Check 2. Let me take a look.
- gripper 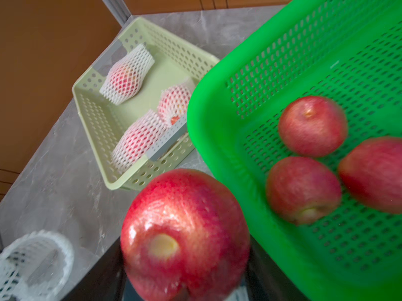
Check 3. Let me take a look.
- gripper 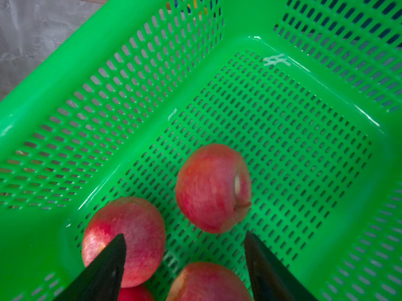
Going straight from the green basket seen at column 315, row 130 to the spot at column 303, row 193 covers 6.1 centimeters.
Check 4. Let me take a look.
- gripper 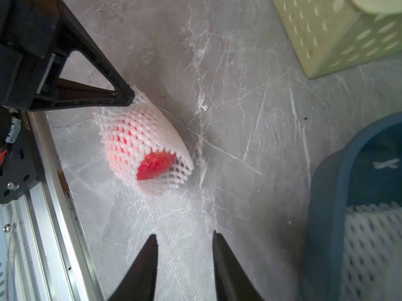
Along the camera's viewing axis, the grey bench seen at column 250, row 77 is 19.9 centimeters out.
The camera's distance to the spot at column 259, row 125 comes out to 18.7 centimeters.
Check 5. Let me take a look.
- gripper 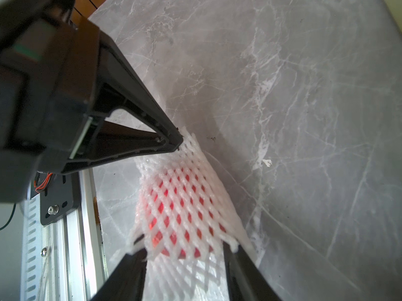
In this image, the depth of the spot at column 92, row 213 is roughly 20.8 centimeters.
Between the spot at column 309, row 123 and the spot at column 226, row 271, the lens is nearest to the spot at column 226, row 271.
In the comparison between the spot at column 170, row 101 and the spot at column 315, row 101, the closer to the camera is the spot at column 315, row 101.
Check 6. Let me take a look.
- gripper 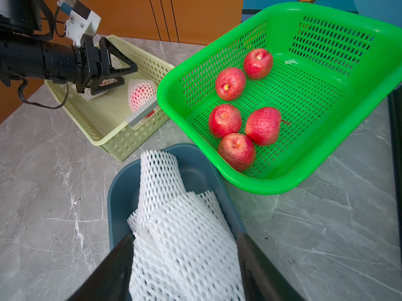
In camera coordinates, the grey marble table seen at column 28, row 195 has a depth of 32.8 centimeters.
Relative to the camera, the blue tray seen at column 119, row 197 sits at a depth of 25.6 centimeters.
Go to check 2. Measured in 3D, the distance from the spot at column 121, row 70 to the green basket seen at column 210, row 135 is 27.6 centimeters.
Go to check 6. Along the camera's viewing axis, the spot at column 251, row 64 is 37.1 centimeters out.
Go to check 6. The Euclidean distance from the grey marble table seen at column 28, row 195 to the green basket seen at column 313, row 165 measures 51.3 centimeters.
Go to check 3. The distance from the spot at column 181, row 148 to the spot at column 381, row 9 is 18.6 centimeters.
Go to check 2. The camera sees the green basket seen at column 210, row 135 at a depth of 18.5 centimeters.
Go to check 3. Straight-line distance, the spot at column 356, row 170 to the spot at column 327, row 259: 8.3 centimeters.
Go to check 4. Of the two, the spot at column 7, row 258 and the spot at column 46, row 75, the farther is the spot at column 7, row 258.
